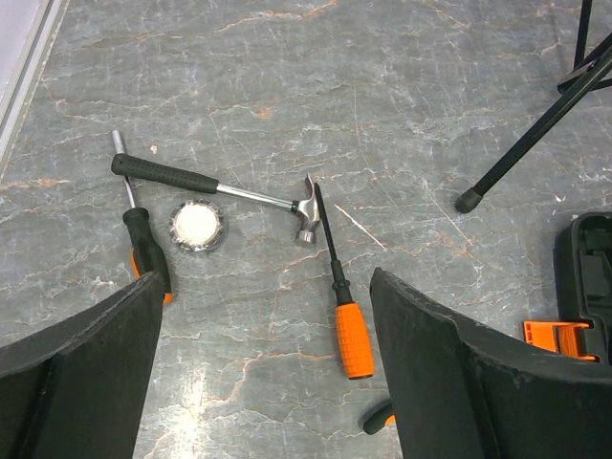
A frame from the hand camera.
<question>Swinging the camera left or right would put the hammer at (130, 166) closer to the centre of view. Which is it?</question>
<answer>left</answer>
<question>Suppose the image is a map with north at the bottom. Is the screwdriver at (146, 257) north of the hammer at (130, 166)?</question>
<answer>yes</answer>
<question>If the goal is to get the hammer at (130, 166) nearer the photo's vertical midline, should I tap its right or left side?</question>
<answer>left</answer>
